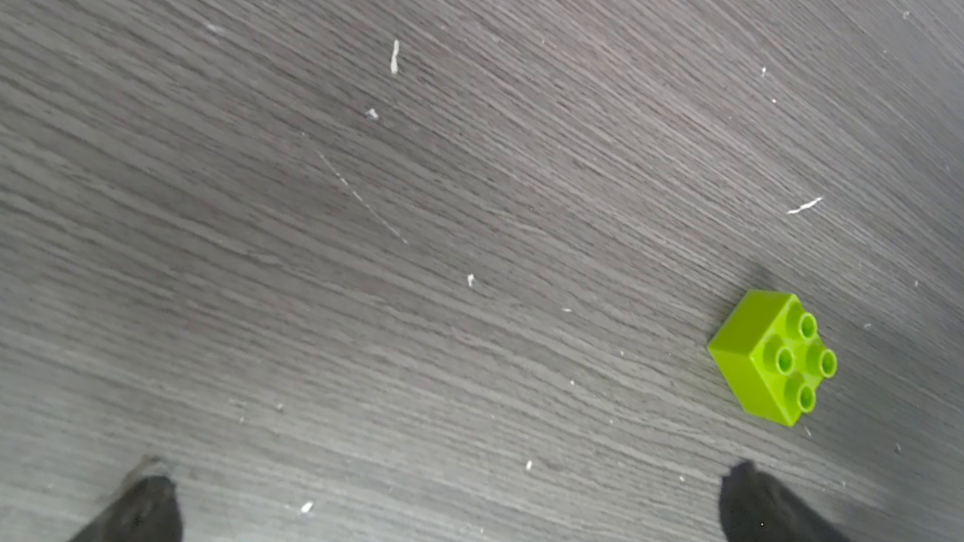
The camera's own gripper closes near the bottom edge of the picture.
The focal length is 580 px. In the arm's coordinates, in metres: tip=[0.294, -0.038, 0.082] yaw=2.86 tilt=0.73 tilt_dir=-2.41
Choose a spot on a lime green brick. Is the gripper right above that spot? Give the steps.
Lime green brick: at (774, 359)
Where the gripper would land: (339, 419)
Gap right in the picture ≈ 0.141 m
Gap up in the picture ≈ 0.009 m
Picture right, in the arm's axes = (cos(yaw), sin(yaw)) = (cos(2.86), sin(2.86)) = (-0.961, 0.278)
Picture up, in the arm's axes = (-sin(yaw), cos(yaw)) = (-0.278, -0.961)
Move = gap right * picture right + gap up * picture up = 0.141 * (-0.961, 0.278) + 0.009 * (-0.278, -0.961) = (-0.138, 0.031) m
Target = tip + move = (0.294, -0.038) + (-0.138, 0.031) = (0.156, -0.007) m
Length of the move = sqrt((-0.138)^2 + 0.031^2) = 0.141 m
Lined up (within 0.02 m)? 0.141 >= 0.02, so no
